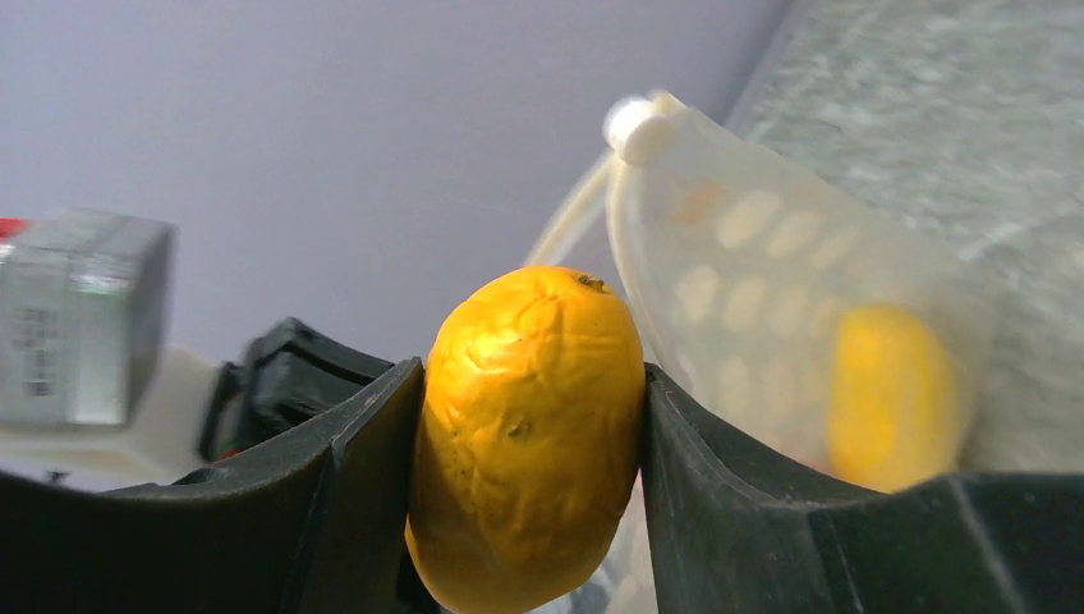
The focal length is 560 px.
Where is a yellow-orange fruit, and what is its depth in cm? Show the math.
Position in the image: (531, 409)
Edges: (417, 430), (637, 454)
Span in the image = √((637 − 417)² + (454 − 430)²) = 221 px
Physical span ≈ 4.8 cm
Depth = focal length × physical span / span in the image = 560 × 4.8 / 221 = 12.2 cm
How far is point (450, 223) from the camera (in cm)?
49.8
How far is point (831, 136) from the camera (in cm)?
42.9
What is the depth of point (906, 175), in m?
0.369
